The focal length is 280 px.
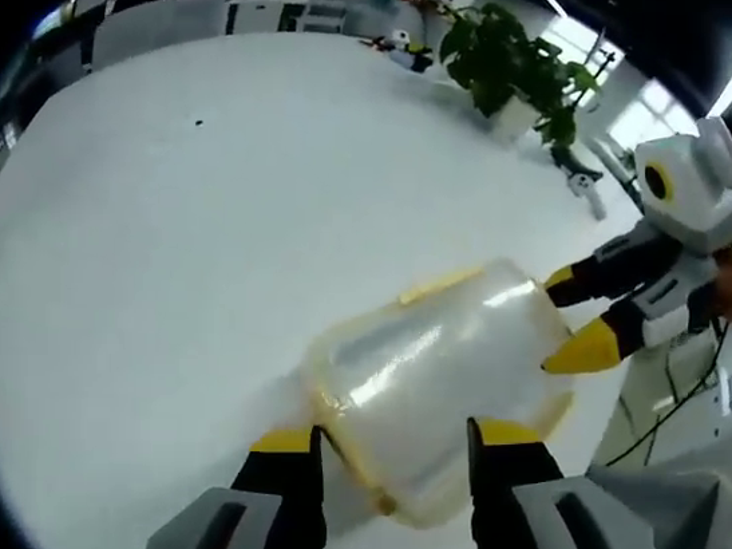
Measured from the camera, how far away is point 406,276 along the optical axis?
24.7 centimetres

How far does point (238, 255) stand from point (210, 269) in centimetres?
2.6

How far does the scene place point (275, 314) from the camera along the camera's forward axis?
196mm

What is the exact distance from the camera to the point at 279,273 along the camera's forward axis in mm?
213

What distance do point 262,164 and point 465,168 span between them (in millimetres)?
286

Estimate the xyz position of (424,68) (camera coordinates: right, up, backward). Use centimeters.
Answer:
(14.9, 59.3, -64.5)

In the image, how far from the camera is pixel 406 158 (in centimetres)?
35.0

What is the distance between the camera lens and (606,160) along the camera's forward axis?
2347mm

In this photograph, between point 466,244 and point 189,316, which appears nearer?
point 189,316

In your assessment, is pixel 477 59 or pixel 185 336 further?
pixel 477 59

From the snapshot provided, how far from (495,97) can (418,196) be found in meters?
0.36

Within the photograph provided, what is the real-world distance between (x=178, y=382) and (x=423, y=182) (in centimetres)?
32.4

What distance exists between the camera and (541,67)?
1.174ft

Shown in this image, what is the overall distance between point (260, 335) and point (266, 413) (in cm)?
5.3

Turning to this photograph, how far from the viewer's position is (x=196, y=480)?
118mm

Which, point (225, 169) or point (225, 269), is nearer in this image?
point (225, 269)

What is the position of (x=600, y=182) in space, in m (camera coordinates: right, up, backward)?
(0.894, 0.381, -0.782)

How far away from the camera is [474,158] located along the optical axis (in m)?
0.42

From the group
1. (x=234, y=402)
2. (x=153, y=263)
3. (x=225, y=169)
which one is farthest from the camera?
(x=225, y=169)

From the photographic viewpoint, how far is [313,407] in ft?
0.56

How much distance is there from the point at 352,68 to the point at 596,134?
16.454 feet

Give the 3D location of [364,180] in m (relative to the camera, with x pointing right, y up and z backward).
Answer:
(-0.003, 0.103, -0.300)

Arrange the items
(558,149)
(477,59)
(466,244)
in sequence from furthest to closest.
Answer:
(558,149) → (477,59) → (466,244)
